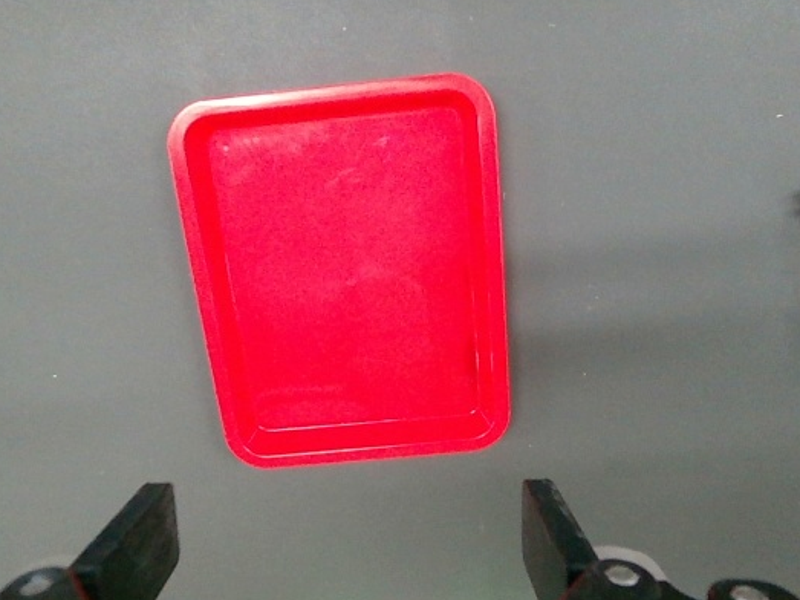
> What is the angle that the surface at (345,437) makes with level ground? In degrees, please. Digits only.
63
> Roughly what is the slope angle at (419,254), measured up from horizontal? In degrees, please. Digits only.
0
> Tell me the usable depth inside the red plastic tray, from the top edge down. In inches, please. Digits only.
1.0
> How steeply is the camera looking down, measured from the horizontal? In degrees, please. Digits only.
74
